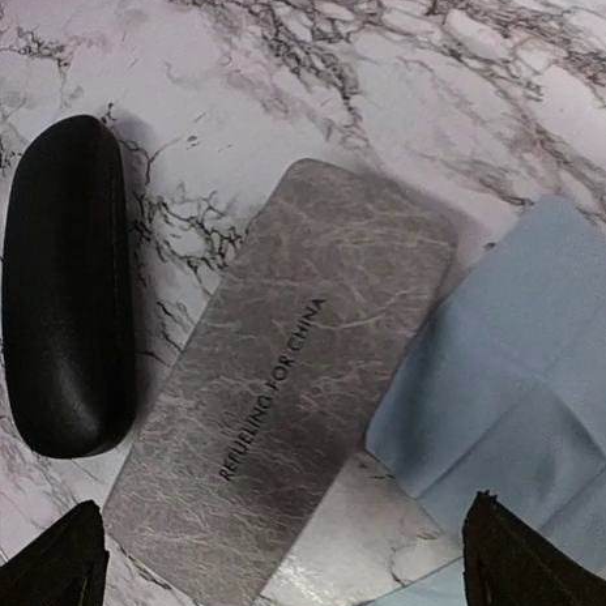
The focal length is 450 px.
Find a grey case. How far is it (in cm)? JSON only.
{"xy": [274, 385], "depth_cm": 14.2}
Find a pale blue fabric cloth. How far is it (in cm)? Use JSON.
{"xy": [502, 404], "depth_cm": 15.6}
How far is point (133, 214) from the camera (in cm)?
20.6
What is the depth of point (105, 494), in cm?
18.3
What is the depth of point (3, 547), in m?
0.191
